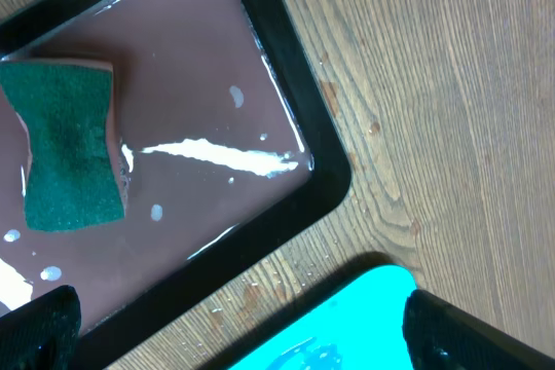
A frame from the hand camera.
Input: The sponge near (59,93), left of the hand or right of it?
Output: Left
Input: From the gripper's perspective, how far above or below its aim is the sponge?
Output: 1.6 inches up
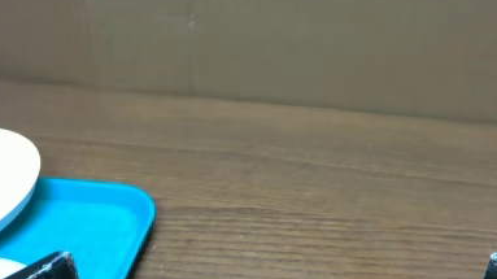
Input: The turquoise tray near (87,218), left of the hand or right of it?
Output: Left
